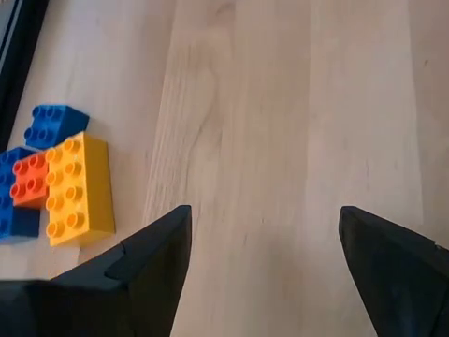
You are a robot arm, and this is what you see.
**What's the range from the camera to the orange block at 29,168? In centimetres, please.**
Approximately 20.0 cm.

**Where does the orange block at 29,168 sit, left or right, with respect to the gripper?**
The answer is left.

